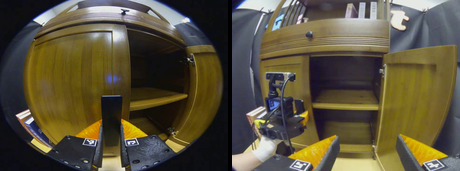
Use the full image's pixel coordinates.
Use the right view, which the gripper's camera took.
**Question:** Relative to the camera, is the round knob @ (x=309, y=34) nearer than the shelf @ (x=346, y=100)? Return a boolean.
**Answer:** true

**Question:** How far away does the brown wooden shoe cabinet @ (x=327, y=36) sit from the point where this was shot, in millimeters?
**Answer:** Roughly 369 mm from the viewpoint.

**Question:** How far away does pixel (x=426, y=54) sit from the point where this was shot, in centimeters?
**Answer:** Its depth is about 14.8 cm.

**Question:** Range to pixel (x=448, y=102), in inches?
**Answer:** Roughly 4.1 in from the viewpoint.

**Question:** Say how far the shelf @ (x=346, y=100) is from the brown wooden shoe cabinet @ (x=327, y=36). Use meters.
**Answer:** About 0.322 m apart.

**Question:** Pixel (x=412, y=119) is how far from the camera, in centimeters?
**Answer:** Depth: 19.2 cm.

